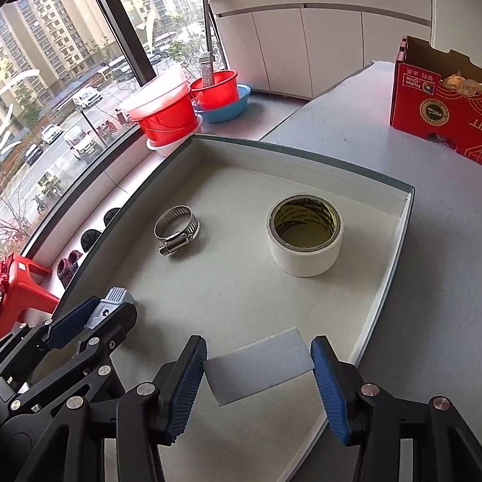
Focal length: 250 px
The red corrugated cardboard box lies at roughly 0.18 metres from the camera.
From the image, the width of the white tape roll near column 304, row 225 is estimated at 0.04 metres.
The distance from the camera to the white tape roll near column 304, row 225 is 0.17 metres.
